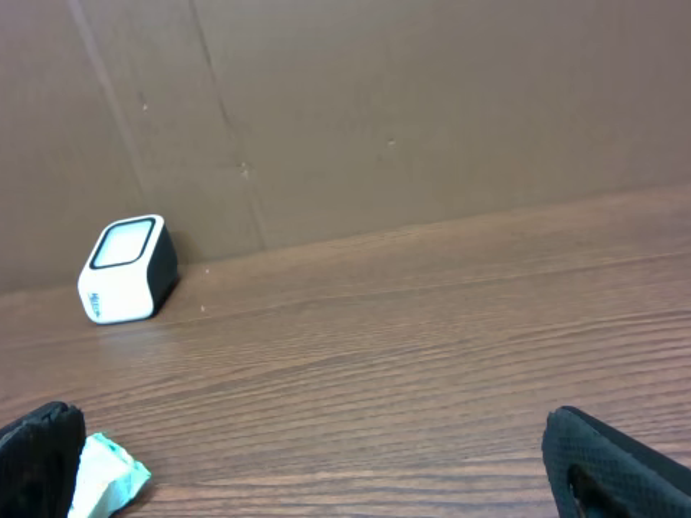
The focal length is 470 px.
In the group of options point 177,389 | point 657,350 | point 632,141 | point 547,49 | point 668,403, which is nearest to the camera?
point 668,403

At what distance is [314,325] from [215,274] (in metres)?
0.217

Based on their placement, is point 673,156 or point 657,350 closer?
point 657,350

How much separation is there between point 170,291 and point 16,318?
0.229 m

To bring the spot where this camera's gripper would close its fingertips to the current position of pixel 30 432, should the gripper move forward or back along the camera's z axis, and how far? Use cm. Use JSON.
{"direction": "back", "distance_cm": 1.8}

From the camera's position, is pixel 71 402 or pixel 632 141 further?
pixel 632 141

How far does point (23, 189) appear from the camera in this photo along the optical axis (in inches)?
25.14

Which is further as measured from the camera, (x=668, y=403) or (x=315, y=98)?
(x=315, y=98)

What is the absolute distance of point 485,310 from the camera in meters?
0.434

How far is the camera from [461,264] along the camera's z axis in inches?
20.32

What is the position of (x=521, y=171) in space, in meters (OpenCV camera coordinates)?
(0.222, -0.110, 0.599)

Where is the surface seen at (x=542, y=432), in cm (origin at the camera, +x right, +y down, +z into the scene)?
(12.6, 11.1, 30.5)

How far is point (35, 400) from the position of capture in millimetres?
438

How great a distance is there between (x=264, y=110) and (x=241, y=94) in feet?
0.110

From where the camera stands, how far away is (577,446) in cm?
8.5

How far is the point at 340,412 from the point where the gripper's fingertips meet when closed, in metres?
0.271

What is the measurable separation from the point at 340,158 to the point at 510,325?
0.307 m

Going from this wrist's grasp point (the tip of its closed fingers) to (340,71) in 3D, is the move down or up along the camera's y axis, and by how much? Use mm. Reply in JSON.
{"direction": "up", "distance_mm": 258}

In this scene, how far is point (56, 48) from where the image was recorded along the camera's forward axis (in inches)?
21.68

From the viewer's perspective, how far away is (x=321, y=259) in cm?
59.6

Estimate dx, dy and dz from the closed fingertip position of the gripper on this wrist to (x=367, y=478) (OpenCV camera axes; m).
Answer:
(0.019, 0.105, 0.202)

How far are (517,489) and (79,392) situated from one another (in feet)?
1.284

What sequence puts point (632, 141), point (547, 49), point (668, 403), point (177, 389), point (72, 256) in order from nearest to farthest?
point (668, 403), point (177, 389), point (547, 49), point (632, 141), point (72, 256)

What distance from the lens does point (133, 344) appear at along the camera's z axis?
0.497 meters

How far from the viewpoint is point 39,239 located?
675 millimetres

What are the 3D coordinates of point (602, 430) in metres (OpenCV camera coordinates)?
(0.043, 0.029, 0.081)

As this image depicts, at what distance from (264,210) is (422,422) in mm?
393
